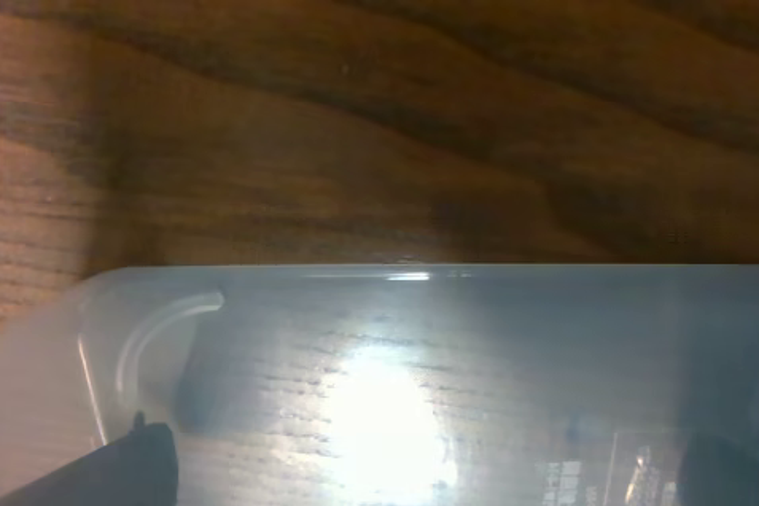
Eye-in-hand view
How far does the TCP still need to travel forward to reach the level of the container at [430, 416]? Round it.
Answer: About 0.01m.
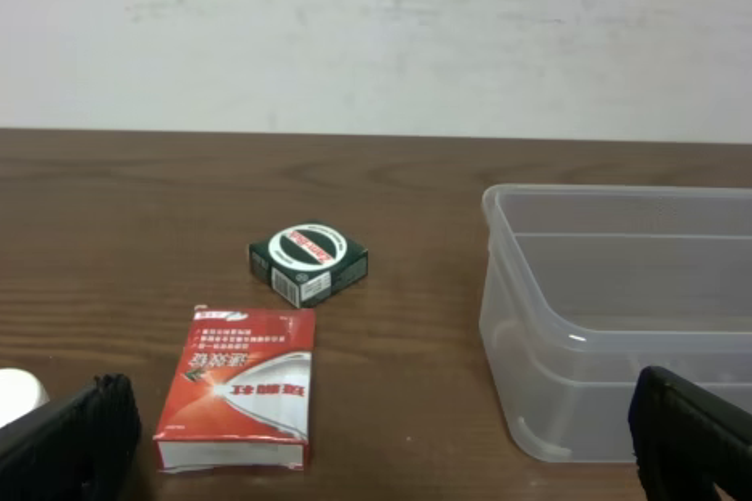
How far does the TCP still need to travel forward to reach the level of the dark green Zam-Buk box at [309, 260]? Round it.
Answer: About 0.24m.
